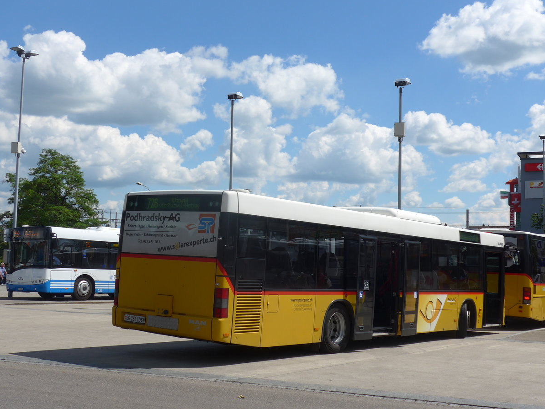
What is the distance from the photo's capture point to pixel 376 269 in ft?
44.6

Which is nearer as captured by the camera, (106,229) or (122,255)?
(122,255)

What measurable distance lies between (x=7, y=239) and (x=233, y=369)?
823 inches

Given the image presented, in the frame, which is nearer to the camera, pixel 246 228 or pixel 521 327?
pixel 246 228

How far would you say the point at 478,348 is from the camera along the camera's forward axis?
1408 centimetres

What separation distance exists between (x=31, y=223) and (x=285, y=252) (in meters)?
60.5

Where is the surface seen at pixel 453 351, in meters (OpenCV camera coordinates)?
(3.68, 2.99, 13.54)

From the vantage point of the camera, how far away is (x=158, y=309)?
35.6ft

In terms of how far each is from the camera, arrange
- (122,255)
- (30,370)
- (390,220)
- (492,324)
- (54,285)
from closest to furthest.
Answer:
(30,370)
(122,255)
(390,220)
(492,324)
(54,285)

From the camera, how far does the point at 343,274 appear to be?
12.7 m

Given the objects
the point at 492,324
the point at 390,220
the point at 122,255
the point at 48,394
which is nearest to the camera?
the point at 48,394

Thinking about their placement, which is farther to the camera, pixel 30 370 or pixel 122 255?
pixel 122 255

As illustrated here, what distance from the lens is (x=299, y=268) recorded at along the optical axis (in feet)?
38.1

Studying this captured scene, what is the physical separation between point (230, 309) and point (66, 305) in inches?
650

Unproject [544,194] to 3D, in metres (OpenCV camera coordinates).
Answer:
(21.33, -0.75, 52.18)

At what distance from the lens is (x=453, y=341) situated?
1606cm

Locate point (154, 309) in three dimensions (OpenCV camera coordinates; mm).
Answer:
(-1929, 1720, 10907)

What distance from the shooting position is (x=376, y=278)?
1380 cm

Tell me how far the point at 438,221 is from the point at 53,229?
17267mm

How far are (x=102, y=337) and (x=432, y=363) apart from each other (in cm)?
692

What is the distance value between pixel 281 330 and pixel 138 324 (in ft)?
7.84

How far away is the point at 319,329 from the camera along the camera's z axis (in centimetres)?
1211

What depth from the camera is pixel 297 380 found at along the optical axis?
928 cm
